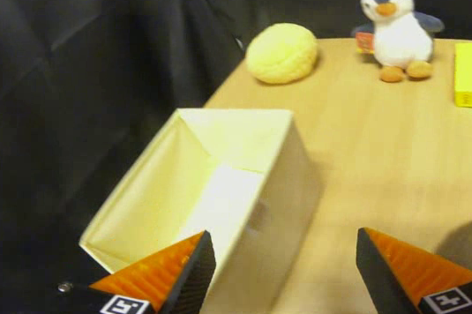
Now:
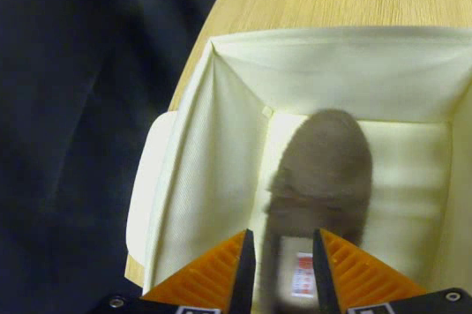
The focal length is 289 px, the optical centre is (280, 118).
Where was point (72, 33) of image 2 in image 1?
[115, 91]
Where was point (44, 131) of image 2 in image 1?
[73, 153]
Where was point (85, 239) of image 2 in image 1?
[72, 243]
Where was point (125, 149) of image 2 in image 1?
hidden
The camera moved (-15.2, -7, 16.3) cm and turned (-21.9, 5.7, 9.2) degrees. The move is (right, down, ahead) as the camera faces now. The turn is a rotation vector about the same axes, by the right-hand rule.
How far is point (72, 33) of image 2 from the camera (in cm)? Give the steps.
Match in image 1: (115, 91)
Lens distortion: too large to triangulate
Depth ~ 51.4 cm
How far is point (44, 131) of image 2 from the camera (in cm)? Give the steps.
Match in image 1: (73, 153)
Lens distortion: too large to triangulate
Depth ~ 48.4 cm
